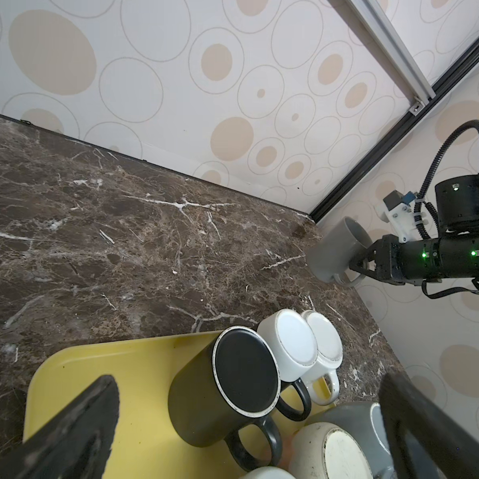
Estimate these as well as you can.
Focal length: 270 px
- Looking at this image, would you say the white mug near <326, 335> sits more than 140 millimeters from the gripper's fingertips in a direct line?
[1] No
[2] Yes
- 2
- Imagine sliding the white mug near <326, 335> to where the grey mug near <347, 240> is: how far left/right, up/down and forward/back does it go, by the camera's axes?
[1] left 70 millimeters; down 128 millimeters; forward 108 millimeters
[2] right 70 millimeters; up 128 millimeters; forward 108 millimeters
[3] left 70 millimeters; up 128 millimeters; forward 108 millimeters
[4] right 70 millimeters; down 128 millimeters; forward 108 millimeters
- 2
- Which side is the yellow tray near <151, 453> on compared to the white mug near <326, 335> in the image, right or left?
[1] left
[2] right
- 1
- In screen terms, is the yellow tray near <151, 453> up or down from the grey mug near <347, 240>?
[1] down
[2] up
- 1
